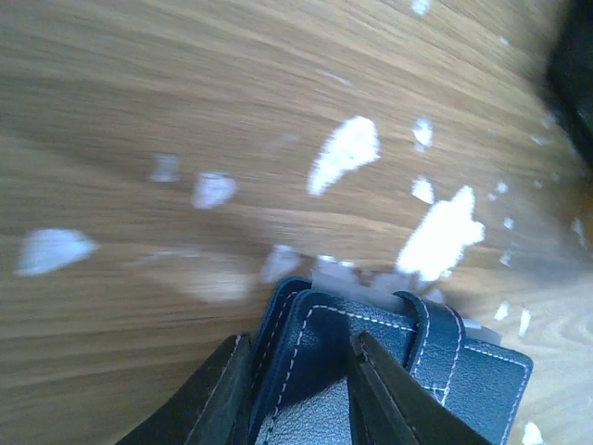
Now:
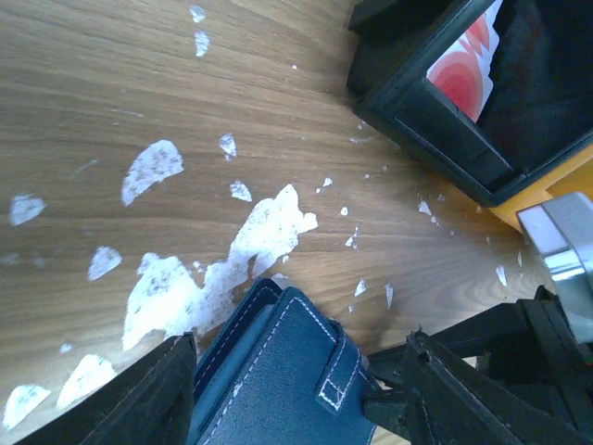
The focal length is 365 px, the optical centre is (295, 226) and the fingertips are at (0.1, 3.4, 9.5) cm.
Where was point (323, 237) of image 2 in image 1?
[485, 252]
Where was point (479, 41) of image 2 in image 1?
out of view
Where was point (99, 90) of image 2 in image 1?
[312, 44]
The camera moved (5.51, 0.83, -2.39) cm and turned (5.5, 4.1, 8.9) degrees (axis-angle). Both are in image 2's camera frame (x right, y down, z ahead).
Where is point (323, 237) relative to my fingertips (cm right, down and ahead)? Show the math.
Same point in image 1: (485, 252)
Lens distortion: small
Corrected for the turn = (485, 252) rotated by (-5.5, -4.1, -8.9) degrees = (459, 259)
Disparity in x = 459 - 323 = 136 px
Pixels from centre = 459 - 295 = 164 px
Depth = (focal length * move right - pixels from centre * move ahead) / disparity = (365 * 5.51 - 164 * (-2.39)) / 136 = (2011.15 - (-391.96)) / 136 = 2403.11 / 136 = 17.7 cm
Right of the camera = (x - centre x) * depth / focal length = (323 - 295) * 17.7 / 365 = 1.4 cm
Down from the camera = (y - centre y) * depth / focal length = (237 - 226) * 17.7 / 365 = 0.5 cm
Offset = (right, down, depth) - fingertips = (1.4, 0.5, 17.7) - (0.1, 3.4, 9.5) = (1.3, -2.9, 8.2) cm
If I closed now, would that point be between the fingertips? no
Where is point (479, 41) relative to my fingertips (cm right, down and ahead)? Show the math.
Same point in image 1: out of view, so can't triangulate
Depth: about 21.7 cm
Right of the camera: about 11.1 cm
Down from the camera: about -11.2 cm
Offset = (right, down, depth) - fingertips = (11.1, -11.2, 21.7) - (0.1, 3.4, 9.5) = (11.0, -14.6, 12.2) cm
If I closed now, would that point be between the fingertips? no
